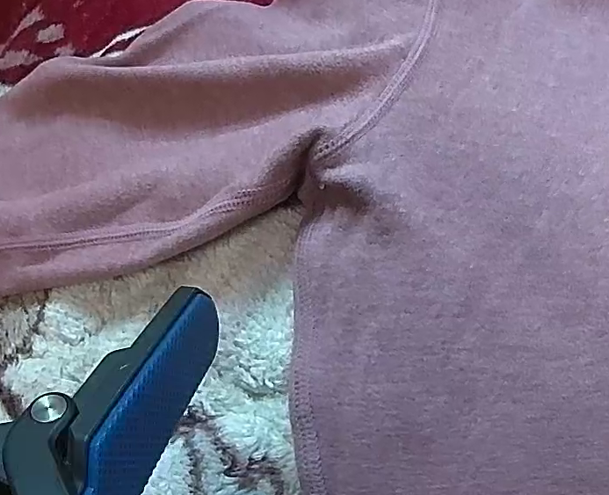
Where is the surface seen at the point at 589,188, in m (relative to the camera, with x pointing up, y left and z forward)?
(0.017, -0.089, 0.153)

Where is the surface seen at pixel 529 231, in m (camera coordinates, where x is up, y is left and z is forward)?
(0.004, -0.065, 0.148)

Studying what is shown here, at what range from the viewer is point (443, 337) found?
13.9 cm

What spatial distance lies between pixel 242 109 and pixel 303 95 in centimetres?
2.2

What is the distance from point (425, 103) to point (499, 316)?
0.072m

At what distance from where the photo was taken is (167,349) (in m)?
0.102

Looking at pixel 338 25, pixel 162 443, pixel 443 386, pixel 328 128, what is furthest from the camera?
pixel 338 25

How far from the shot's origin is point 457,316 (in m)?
0.140

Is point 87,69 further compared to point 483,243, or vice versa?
point 87,69

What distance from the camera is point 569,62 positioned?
0.173 metres

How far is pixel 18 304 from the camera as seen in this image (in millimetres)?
176

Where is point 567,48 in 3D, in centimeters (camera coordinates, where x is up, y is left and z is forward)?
(7.4, -9.7, 17.6)

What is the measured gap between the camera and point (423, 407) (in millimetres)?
132

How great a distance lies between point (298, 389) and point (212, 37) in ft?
0.475

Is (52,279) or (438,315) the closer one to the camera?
(438,315)

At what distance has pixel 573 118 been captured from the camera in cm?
16.3

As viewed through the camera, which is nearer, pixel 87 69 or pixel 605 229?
pixel 605 229

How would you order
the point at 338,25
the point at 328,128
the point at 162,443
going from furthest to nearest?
the point at 338,25 → the point at 328,128 → the point at 162,443

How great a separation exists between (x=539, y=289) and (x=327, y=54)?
103 mm

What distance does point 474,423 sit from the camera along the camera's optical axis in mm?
129

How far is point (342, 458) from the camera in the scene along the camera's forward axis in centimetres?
12.8

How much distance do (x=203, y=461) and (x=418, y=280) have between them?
0.268 feet

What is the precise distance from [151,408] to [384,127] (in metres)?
0.109
